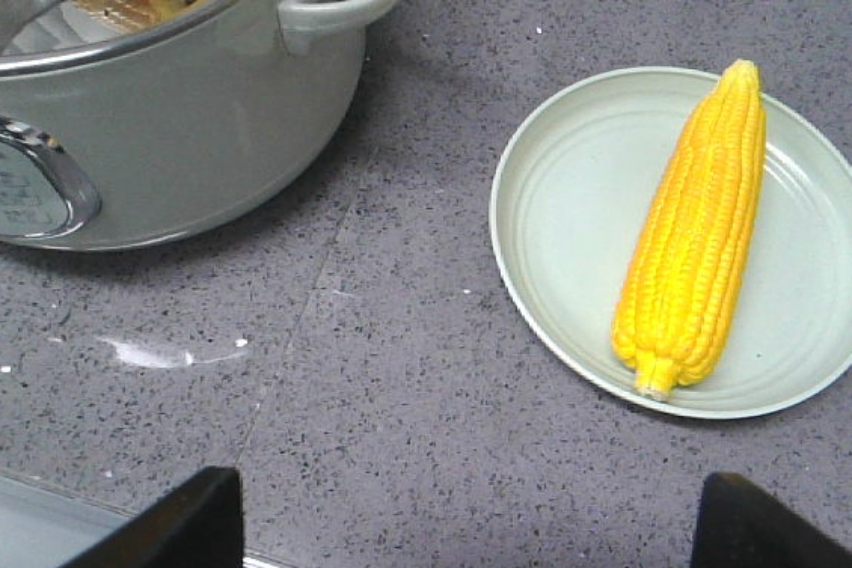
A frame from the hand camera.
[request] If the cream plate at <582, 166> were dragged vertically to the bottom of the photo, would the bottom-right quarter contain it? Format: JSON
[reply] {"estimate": "yes"}
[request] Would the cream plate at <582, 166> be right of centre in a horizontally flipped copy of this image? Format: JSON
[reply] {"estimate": "no"}
